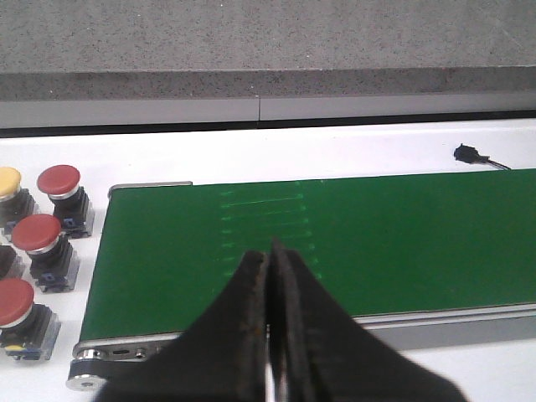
- After a quarter turn to the right, which edge would the red button at (36, 230) be closer to, the top or bottom? Answer in JSON.
- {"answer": "top"}
- Where would you grab the yellow button at (10, 176), its left or right side, to pull it in toward the middle of the image? Answer in JSON.
- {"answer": "right"}
